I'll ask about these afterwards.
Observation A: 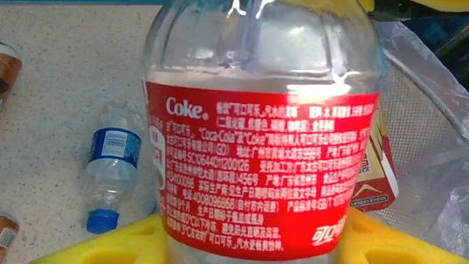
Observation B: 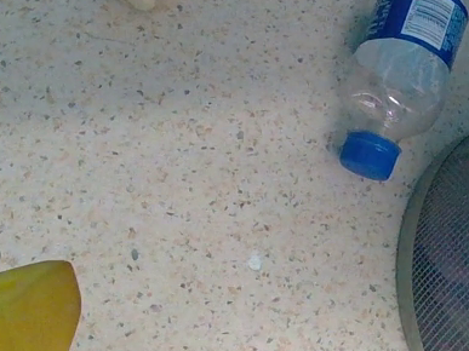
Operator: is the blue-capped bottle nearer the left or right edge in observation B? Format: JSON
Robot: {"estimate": "right"}
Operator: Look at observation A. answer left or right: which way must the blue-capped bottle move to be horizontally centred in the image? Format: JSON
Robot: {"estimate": "right"}
